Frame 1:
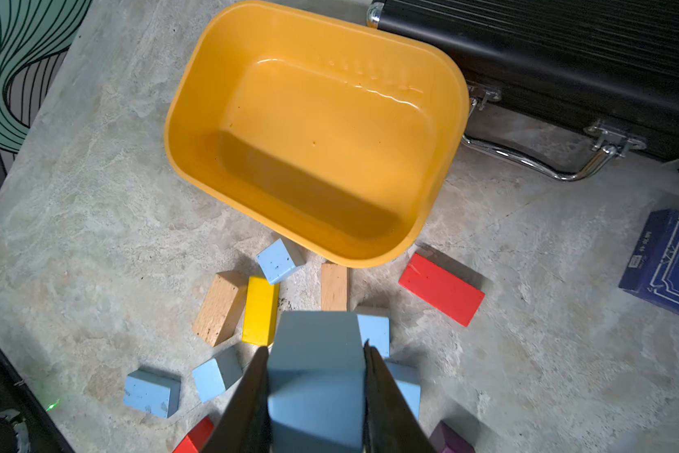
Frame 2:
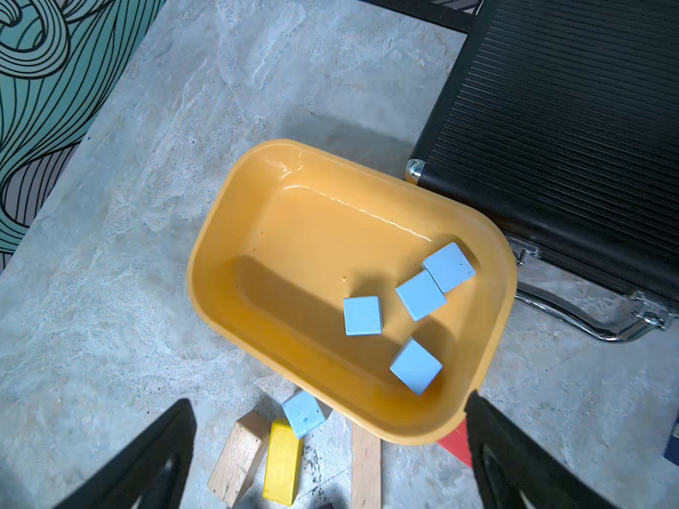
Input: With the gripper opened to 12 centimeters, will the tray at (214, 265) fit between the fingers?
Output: No.
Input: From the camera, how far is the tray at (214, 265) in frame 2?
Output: Approximately 27.5 centimeters.
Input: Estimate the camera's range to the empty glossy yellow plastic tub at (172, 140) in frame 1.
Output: Approximately 25.8 centimeters.
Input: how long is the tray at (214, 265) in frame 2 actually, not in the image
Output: Approximately 24.4 centimeters.
